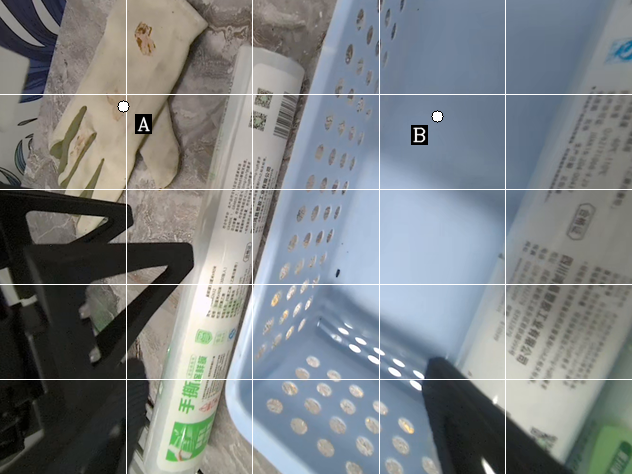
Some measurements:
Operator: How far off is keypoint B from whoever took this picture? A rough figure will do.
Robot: 19 centimeters
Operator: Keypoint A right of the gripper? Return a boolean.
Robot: false
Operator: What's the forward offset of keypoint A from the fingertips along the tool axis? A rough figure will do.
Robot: 26 centimeters
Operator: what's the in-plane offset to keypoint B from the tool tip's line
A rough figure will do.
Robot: 9 centimeters to the right, 4 centimeters up
